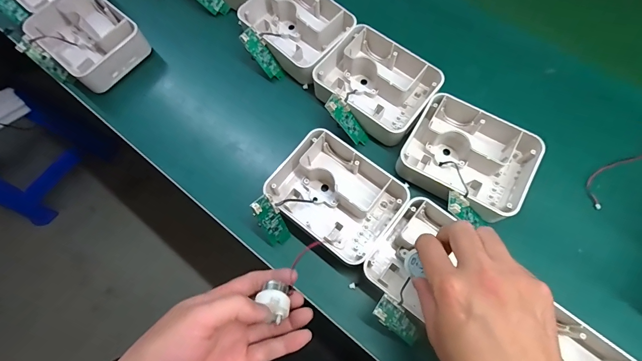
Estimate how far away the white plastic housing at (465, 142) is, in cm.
37.3
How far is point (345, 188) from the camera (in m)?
0.349
